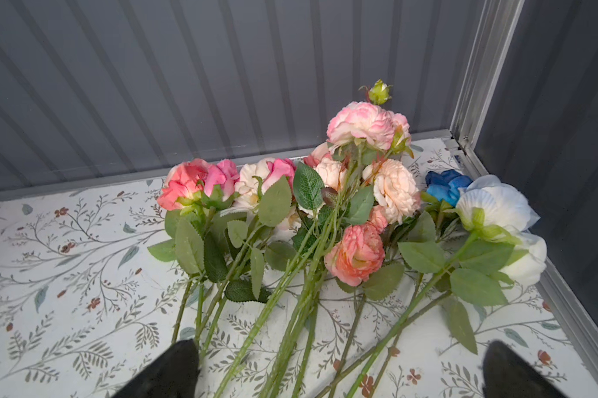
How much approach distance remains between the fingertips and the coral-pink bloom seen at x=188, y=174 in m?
0.301m

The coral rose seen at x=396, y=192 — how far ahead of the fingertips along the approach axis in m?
0.217m

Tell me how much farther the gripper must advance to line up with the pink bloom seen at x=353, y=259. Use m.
0.183m

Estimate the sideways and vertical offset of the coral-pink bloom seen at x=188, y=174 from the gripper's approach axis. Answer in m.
left 0.211m, then down 0.069m

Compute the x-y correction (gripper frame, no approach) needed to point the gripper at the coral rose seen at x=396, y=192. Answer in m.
right 0.056m, then down 0.052m

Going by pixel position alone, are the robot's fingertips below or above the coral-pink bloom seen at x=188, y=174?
below

